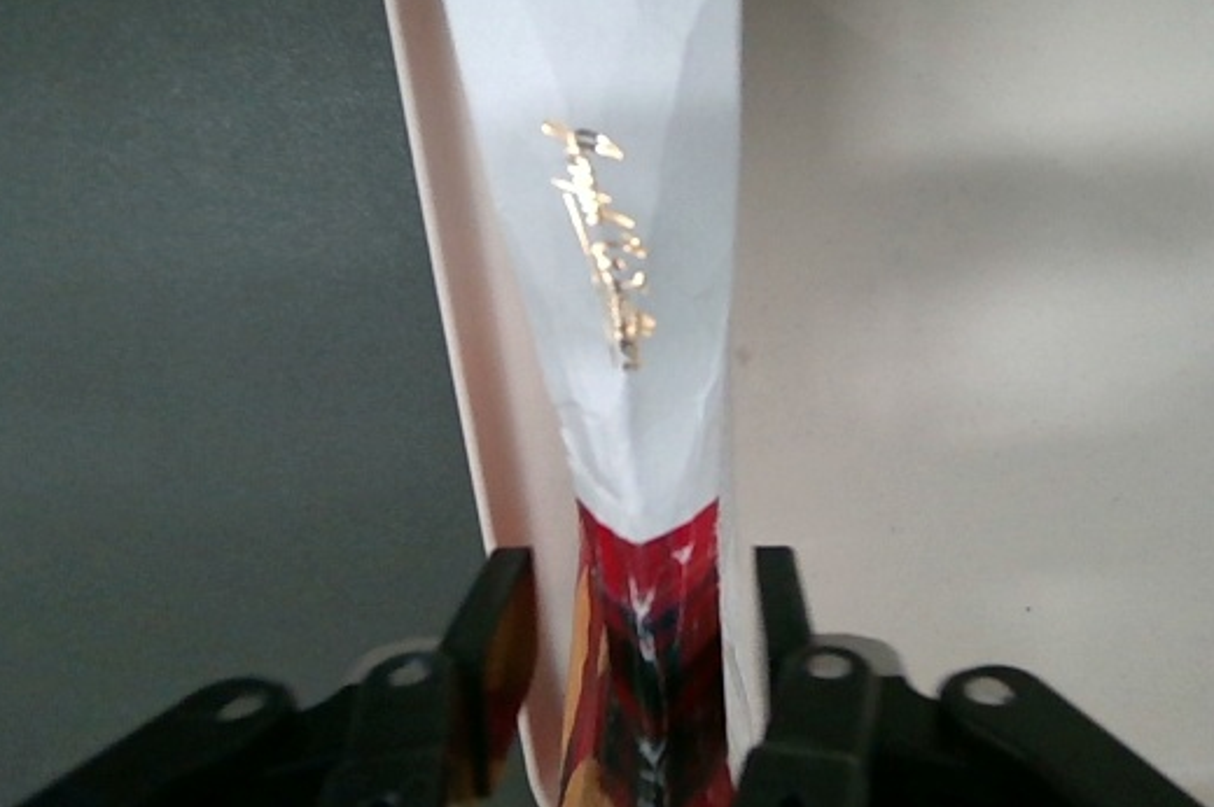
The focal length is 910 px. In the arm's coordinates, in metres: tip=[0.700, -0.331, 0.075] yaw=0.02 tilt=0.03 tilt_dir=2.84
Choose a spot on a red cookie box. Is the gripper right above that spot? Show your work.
Red cookie box: at (615, 190)
Going straight down, the gripper lands at: (632, 586)
Offset right in the image ≈ 0.004 m
Offset up in the image ≈ 0.073 m
Image right, in the arm's axes = (cos(yaw), sin(yaw)) = (cos(0.02), sin(0.02)) = (1.000, 0.020)
Image up, in the arm's axes = (-sin(yaw), cos(yaw)) = (-0.020, 1.000)
Move = offset right × image right + offset up × image up = 0.004 × (1.000, 0.020) + 0.073 × (-0.020, 1.000) = (0.003, 0.073) m
Goal = tip + move = (0.700, -0.331) + (0.003, 0.073) = (0.703, -0.258) m
Length of the move = √(0.003² + 0.073²) = 0.073 m
Lined up (within 0.02 m)? 0.073 ≥ 0.02, so no
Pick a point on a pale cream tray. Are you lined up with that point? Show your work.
Pale cream tray: at (1068, 309)
Going straight down, the gripper lands at: (632, 586)
Offset right in the image ≈ 0.102 m
Offset up in the image ≈ 0.038 m
Image right, in the arm's axes = (cos(yaw), sin(yaw)) = (cos(0.02), sin(0.02)) = (1.000, 0.020)
Image up, in the arm's axes = (-sin(yaw), cos(yaw)) = (-0.020, 1.000)
Move = offset right × image right + offset up × image up = 0.102 × (1.000, 0.020) + 0.038 × (-0.020, 1.000) = (0.101, 0.040) m
Goal = tip + move = (0.700, -0.331) + (0.101, 0.040) = (0.801, -0.291) m
Length of the move = √(0.101² + 0.040²) = 0.109 m
Lined up (within 0.02 m)? 0.109 ≥ 0.02, so no
